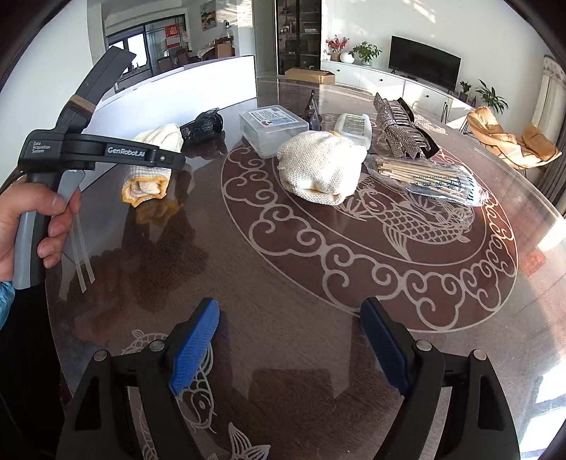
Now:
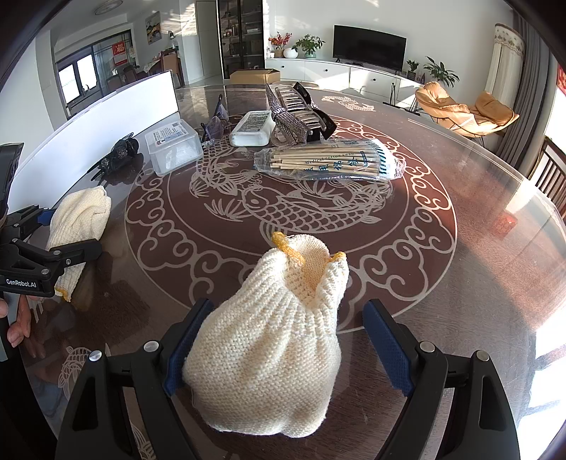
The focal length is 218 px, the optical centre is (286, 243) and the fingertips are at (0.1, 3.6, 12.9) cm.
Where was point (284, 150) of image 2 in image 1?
[391, 160]
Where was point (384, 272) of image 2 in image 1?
[475, 285]
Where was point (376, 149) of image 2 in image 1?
[467, 177]
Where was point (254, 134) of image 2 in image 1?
[359, 137]
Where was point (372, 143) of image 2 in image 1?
[462, 171]
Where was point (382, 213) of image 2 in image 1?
[470, 235]
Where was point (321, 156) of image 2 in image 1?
[425, 174]
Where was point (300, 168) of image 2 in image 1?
[407, 181]
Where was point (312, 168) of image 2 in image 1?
[417, 183]
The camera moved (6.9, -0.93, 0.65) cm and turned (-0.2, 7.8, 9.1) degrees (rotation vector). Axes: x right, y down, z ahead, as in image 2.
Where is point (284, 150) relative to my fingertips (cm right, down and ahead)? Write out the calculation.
In image 1: (391, 160)
Lens distortion: too large to triangulate
Estimated depth ≈ 20.0 cm
Right of the camera ≈ -0.2 cm
Down from the camera ≈ -9.1 cm
From the fingertips = (right, down, depth) - fingertips = (-0.2, -9.1, 20.0) - (0.1, 3.6, 12.9) = (-0.3, -12.7, 7.1) cm
Is that point where the fingertips would close? no
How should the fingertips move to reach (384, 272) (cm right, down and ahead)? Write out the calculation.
In image 1: (475, 285)
Lens distortion: too large to triangulate
Estimated depth ≈ 13.4 cm
Right of the camera ≈ 6.5 cm
Down from the camera ≈ 2.0 cm
From the fingertips = (right, down, depth) - fingertips = (6.5, 2.0, 13.4) - (0.1, 3.6, 12.9) = (6.4, -1.6, 0.5) cm
Is that point where the fingertips would close? no
